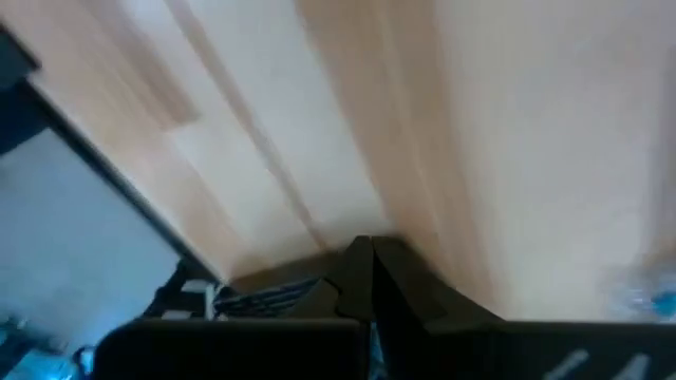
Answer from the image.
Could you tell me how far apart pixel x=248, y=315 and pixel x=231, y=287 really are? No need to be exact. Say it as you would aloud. four centimetres
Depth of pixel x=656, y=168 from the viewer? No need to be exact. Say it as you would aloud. ten centimetres
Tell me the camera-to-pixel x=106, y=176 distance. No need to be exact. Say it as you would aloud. twenty centimetres
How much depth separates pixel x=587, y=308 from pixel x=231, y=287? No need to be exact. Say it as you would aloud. nine centimetres
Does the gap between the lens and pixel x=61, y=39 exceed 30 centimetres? no
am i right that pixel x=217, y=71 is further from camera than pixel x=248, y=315 no
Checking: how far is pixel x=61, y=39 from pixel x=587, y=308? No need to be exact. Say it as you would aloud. twenty-five centimetres
